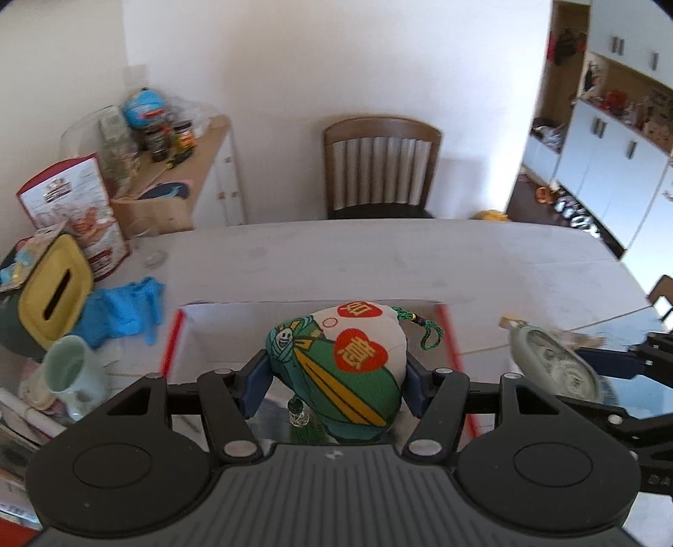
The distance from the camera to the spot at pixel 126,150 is twenty-five inches.
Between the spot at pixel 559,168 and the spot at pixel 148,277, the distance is one hundred seventeen inches.
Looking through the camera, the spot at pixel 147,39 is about twenty-seven inches away.
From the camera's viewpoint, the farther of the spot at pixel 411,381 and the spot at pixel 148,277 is the spot at pixel 148,277.
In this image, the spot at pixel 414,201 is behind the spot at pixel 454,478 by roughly forty-seven inches.
